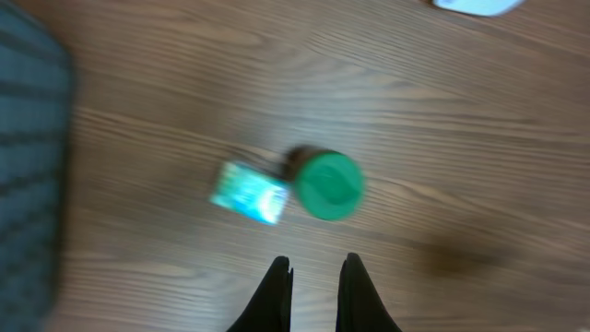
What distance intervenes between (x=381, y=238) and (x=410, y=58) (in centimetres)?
22.6

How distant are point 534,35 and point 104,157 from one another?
0.54 m

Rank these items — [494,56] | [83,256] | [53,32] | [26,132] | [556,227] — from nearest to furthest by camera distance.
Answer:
[26,132] < [53,32] < [83,256] < [494,56] < [556,227]

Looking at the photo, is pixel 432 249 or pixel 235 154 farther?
pixel 432 249

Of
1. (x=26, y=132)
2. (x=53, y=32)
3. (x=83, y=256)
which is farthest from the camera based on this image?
(x=83, y=256)

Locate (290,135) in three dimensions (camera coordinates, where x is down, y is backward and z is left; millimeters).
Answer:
(-37, -354, 6)

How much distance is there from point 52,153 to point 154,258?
6.11 inches

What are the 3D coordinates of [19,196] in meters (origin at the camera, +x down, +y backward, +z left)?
(0.024, -0.238, 0.222)

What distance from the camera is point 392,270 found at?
1.292ft

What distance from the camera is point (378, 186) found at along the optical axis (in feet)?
1.23

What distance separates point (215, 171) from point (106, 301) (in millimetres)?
202

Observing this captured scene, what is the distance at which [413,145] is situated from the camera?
14.75 inches

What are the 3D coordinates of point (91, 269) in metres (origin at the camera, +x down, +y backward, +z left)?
(0.120, -0.346, 0.238)

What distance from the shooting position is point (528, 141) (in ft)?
1.29

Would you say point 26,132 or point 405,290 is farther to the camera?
point 405,290

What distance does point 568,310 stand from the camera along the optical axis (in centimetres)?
43.7

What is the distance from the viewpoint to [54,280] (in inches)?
12.94

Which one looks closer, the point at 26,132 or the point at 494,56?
the point at 26,132

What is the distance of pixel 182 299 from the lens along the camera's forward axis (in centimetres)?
36.4

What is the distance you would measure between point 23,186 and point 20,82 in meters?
0.08

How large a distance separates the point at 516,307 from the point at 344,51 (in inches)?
17.06

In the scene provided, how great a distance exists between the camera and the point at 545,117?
0.39 metres

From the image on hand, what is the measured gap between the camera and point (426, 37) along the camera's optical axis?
0.36 meters
